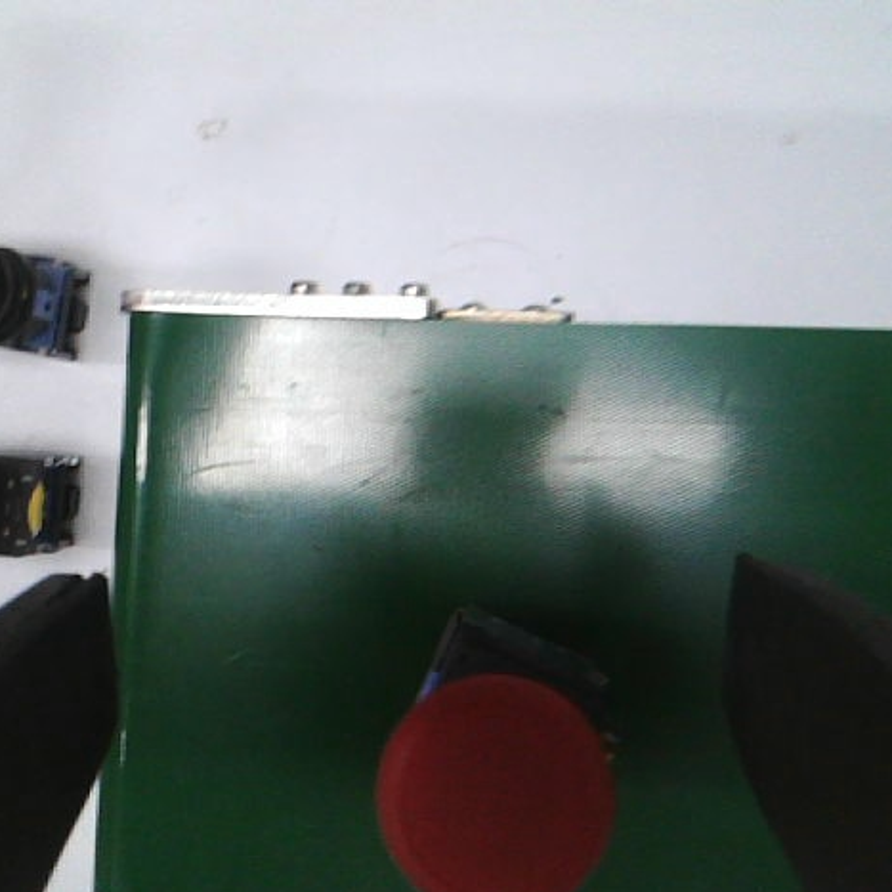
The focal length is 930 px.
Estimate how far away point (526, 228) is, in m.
0.294
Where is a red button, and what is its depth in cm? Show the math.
Location: (495, 774)
Edge pixels: (377, 795), (614, 795)
Span in the image = 614 - 377 = 237 px
Actual span ≈ 3.7 cm
Depth = focal length * actual span / span in the image = 930 * 3.7 / 237 = 14.5 cm
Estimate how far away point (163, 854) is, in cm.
22.6
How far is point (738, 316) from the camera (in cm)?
28.7
